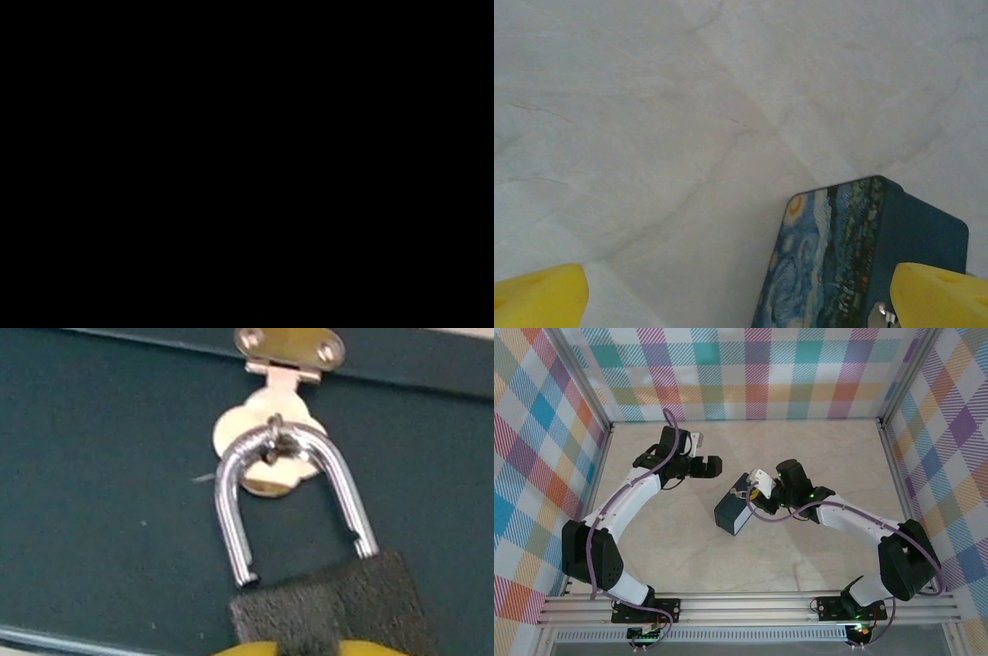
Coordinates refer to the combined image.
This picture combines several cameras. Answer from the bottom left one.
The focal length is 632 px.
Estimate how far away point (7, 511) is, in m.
0.116
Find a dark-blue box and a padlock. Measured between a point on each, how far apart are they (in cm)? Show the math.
Dark-blue box: at (32, 469), depth ≈ 12.0 cm
Padlock: at (336, 607), depth ≈ 10.5 cm
Offset in the image plane ≈ 6.1 cm
Depth offset = 12.0 − 10.5 = 1.5 cm
Distance = √(offset in the image plane² + depth offset²) = √(6.1² + 1.5²) = 6.3 cm
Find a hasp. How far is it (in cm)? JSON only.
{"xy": [291, 346], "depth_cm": 12.9}
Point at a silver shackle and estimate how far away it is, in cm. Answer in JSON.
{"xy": [336, 472], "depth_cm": 11.9}
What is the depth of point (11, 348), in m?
0.130
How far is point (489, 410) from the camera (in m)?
0.131
